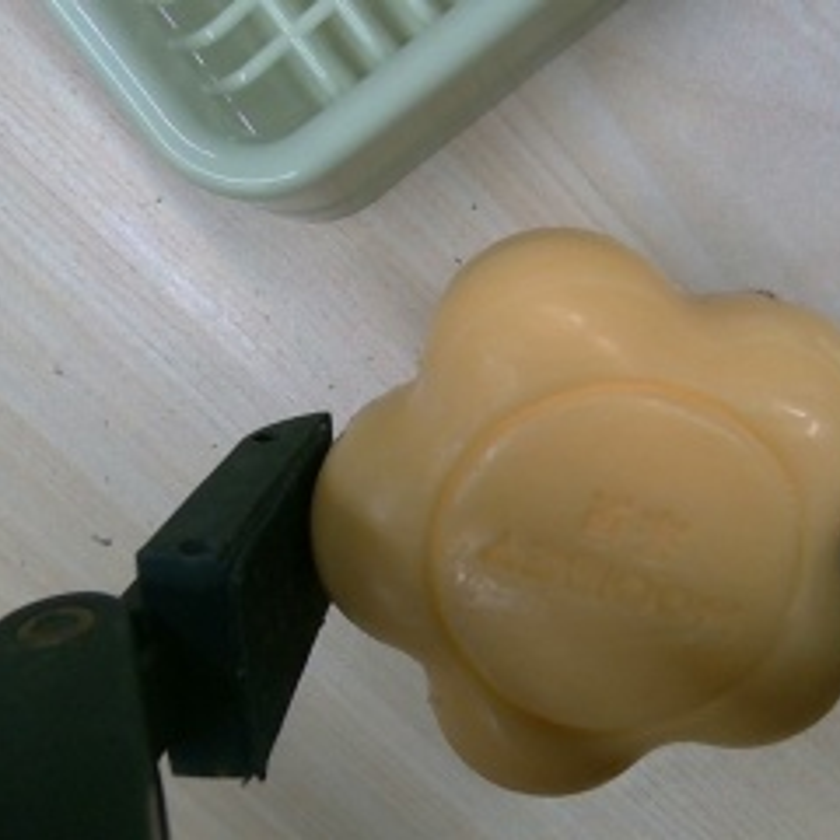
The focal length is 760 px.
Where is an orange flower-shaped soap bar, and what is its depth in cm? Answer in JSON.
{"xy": [596, 495], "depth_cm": 7.1}
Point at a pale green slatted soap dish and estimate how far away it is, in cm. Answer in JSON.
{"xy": [292, 96], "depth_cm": 13.3}
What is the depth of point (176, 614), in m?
0.068
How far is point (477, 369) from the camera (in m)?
0.073
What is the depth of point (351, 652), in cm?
16.7
